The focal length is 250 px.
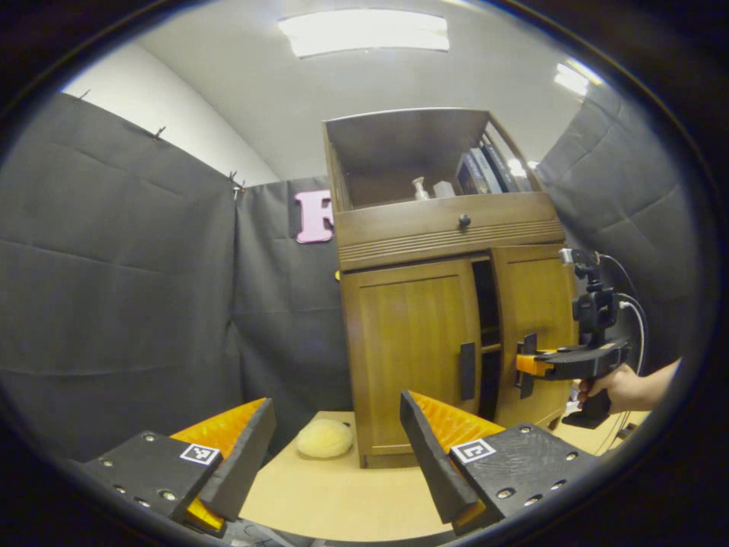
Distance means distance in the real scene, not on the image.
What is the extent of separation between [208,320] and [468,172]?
1.17 metres

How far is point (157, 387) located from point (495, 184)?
1.32m

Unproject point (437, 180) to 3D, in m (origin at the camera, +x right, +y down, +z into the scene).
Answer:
(0.322, -0.450, 0.946)

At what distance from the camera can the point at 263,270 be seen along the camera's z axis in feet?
3.52

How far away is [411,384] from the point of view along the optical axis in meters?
0.49

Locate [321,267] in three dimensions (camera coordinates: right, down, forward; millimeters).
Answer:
(-199, -30, 1116)

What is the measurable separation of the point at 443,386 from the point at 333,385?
2.287 feet

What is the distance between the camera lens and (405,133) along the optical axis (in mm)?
770

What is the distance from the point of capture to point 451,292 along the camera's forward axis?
1.663ft

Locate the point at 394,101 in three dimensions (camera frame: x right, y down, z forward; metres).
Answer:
(0.329, -1.706, 1.618)

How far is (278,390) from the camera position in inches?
38.16

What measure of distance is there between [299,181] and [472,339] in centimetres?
123.9

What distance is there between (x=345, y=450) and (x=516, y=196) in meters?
0.95

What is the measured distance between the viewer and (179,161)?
0.73m

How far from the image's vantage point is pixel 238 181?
1186 mm

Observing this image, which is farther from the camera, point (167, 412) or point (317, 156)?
point (317, 156)

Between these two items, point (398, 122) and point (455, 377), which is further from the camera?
point (398, 122)

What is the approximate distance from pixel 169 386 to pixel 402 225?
0.89m

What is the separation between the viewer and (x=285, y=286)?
1.08 metres

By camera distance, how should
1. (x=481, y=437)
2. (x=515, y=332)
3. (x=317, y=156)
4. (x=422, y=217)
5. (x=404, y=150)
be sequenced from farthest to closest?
(x=317, y=156)
(x=404, y=150)
(x=422, y=217)
(x=515, y=332)
(x=481, y=437)

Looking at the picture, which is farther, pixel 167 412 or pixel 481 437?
pixel 167 412

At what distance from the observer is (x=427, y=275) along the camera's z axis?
20.24 inches

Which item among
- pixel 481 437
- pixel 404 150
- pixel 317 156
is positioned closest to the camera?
pixel 481 437
